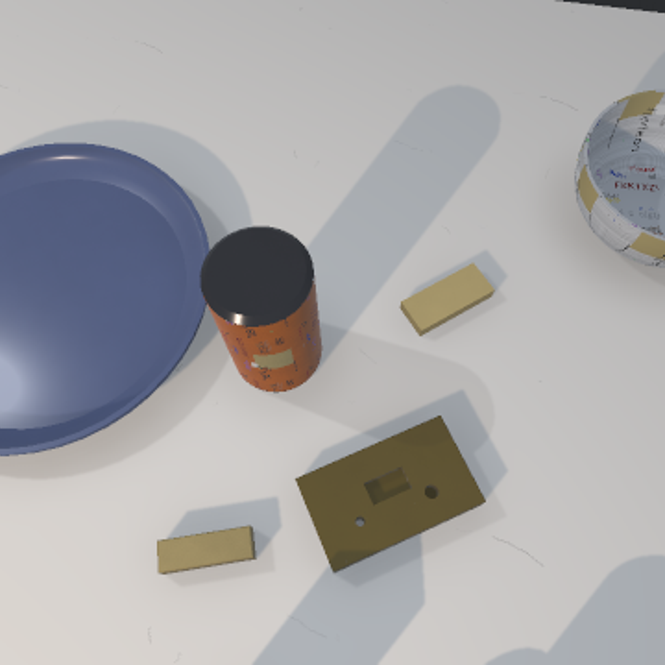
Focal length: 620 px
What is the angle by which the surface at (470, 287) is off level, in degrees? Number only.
0
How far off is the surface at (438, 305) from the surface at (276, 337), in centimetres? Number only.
15.4
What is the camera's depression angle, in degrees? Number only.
66
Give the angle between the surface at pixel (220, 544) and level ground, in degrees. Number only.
0
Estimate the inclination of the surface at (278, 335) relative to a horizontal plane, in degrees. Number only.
90
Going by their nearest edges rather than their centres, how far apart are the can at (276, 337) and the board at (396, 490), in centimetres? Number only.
6.3
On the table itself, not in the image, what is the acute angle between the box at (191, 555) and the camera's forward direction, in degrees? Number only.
84
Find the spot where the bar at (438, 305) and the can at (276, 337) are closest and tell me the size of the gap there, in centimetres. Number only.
6.6
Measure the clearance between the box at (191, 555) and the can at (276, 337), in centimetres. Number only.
9.4
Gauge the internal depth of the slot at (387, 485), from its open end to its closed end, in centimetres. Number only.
0.6
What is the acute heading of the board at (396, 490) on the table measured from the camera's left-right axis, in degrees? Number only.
24
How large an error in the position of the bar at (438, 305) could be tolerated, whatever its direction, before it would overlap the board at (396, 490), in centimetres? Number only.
6.6
